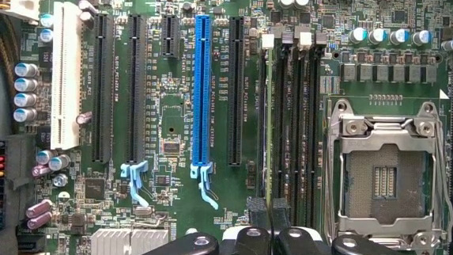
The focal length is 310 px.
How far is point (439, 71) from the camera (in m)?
0.201
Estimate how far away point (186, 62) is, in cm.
19.7
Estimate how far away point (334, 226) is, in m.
0.195
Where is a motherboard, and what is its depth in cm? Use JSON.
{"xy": [208, 83], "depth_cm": 19.1}
